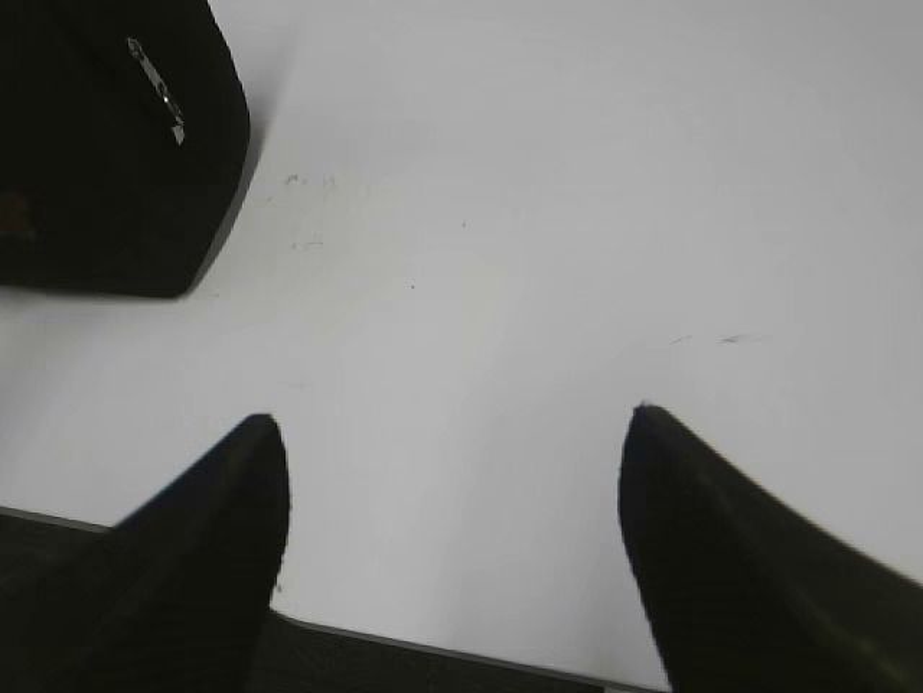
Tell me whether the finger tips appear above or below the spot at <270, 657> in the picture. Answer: The finger tips appear above the spot at <270, 657> in the picture.
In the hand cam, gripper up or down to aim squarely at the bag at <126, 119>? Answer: In the picture, up.
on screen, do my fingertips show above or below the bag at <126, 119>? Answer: In the photo, the fingertips are below the bag at <126, 119>.
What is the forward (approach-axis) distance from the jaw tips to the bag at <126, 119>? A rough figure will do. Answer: About 0.25 m along the axis.
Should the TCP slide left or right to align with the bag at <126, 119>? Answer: I'd say left.
